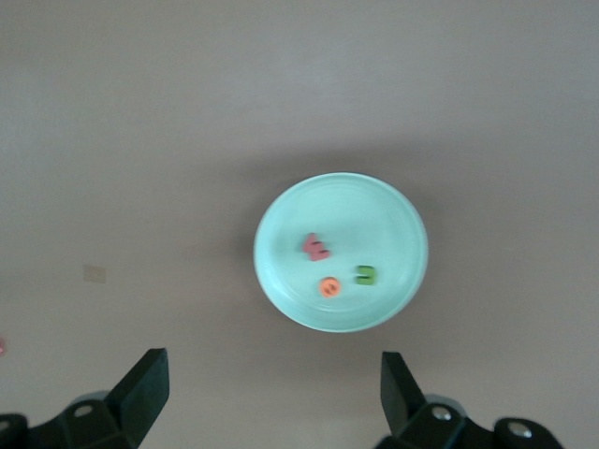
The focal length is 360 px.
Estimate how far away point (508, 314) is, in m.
0.458
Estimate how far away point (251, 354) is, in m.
0.495
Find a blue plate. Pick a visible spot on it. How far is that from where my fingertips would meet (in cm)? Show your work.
Where the fingertips would meet: pixel (278, 357), depth ≈ 16.4 cm
Blue plate: pixel (348, 222), depth ≈ 43.1 cm
Ahead = object depth - fingertip depth = 43.1 - 16.4 = 26.7 cm
Right of the fingertips ≈ 6.6 cm
Down from the fingertips ≈ -6.4 cm
Total distance = √(ahead² + right² + down²) = √(26.7² + 6.6² + (-6.4)²) = 28.2 cm
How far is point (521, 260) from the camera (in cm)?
43.7
